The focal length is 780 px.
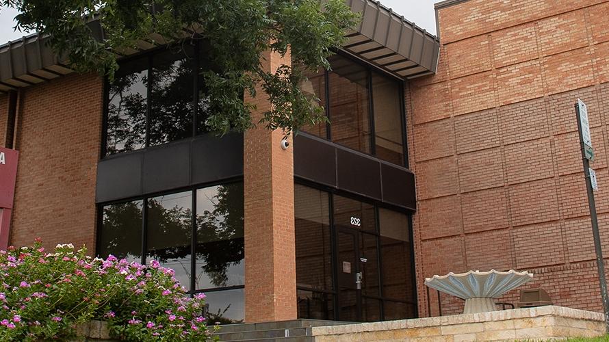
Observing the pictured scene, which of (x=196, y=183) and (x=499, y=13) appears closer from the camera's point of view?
(x=196, y=183)

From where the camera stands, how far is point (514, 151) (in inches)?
711

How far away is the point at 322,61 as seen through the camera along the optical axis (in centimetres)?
1221

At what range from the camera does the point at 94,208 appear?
17.3 m

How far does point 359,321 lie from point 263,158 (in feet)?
13.9

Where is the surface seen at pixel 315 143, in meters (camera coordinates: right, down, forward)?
(0.22, -0.58, 16.39)

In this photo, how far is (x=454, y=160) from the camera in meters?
18.9

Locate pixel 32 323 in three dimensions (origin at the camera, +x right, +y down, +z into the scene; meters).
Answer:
(-2.86, 1.61, 8.20)

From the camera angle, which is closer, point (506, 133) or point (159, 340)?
point (159, 340)

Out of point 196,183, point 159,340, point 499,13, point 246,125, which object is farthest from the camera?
point 499,13

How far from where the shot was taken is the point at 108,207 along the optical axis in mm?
17375

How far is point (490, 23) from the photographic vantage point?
62.4 feet

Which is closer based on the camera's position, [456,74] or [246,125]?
[246,125]

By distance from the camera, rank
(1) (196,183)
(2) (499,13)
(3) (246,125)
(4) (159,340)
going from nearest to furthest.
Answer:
(4) (159,340)
(3) (246,125)
(1) (196,183)
(2) (499,13)

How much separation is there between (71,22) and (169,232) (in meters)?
6.07

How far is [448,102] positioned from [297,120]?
24.1ft

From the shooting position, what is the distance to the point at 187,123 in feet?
54.5

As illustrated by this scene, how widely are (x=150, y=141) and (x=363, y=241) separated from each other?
5.20 metres

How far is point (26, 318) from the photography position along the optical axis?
320 inches

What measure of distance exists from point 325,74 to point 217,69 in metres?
2.67

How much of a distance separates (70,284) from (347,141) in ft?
33.0

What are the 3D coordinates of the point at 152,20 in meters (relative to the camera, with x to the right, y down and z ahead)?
(-2.50, -2.47, 12.84)

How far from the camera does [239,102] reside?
1221 centimetres
